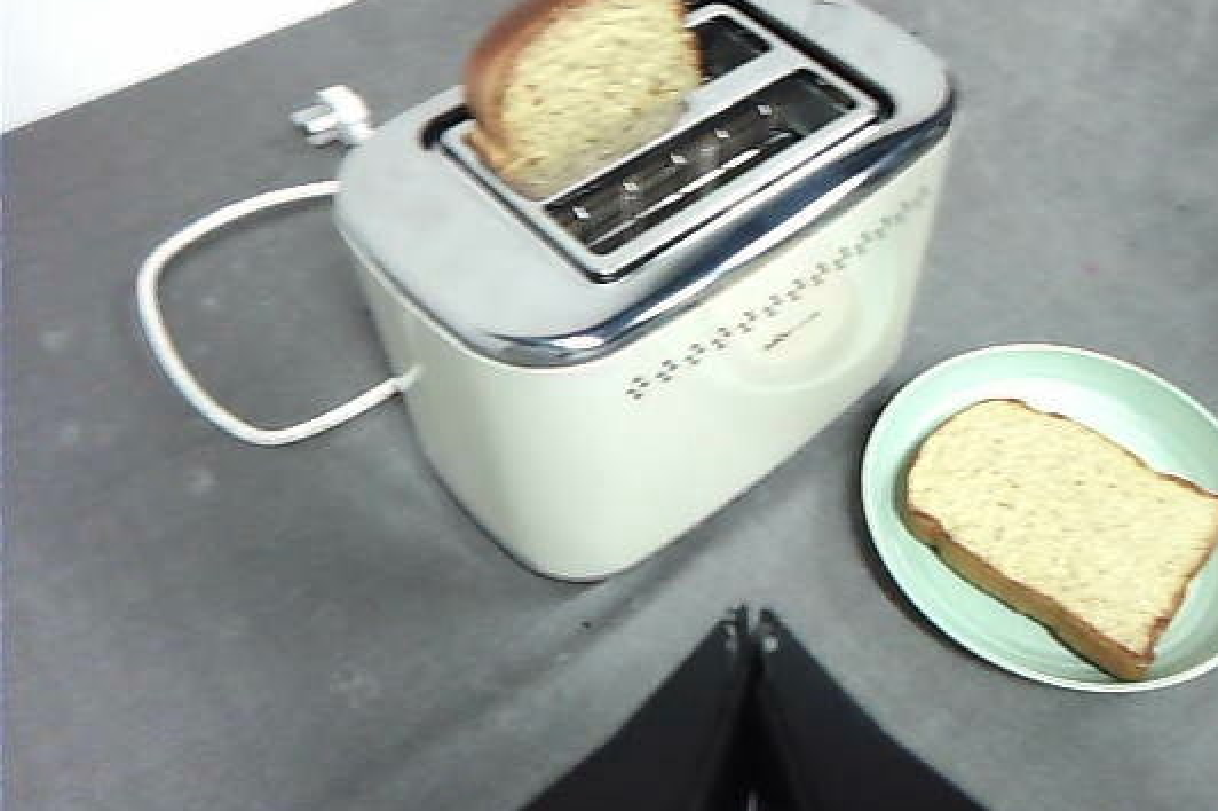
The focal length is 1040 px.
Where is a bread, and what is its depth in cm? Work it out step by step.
Location: (1035, 507)
Edges: (919, 447), (1184, 593)
Apparent size = √((1184 - 919)² + (593 - 447)²) = 303 px
Actual size ≈ 13.9 cm
Depth = focal length × actual size / apparent size = 1040 × 13.9 / 303 = 47.7 cm
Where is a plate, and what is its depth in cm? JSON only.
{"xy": [1122, 399], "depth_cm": 56.7}
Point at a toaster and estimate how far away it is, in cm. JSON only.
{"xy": [619, 347], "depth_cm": 36.4}
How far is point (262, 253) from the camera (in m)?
0.63
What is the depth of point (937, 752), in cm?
45.8
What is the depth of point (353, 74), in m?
0.74
